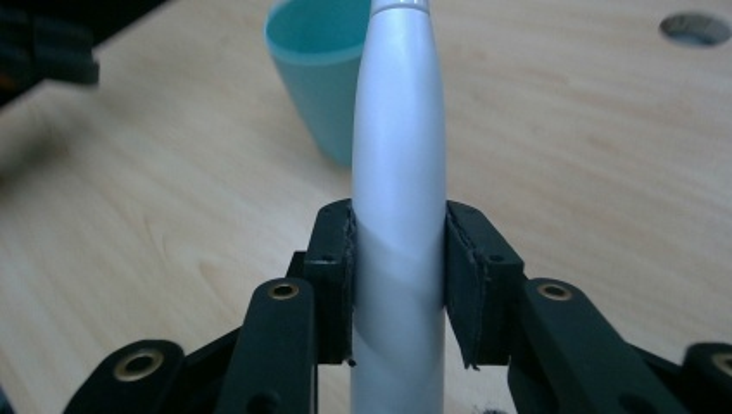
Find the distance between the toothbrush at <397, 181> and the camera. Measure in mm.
91 mm
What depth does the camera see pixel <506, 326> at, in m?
0.075 m
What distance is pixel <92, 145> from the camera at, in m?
0.351 m
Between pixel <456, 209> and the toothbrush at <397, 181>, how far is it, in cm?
1.9 cm
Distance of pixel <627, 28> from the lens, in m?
0.324 m
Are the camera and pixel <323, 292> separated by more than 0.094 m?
no
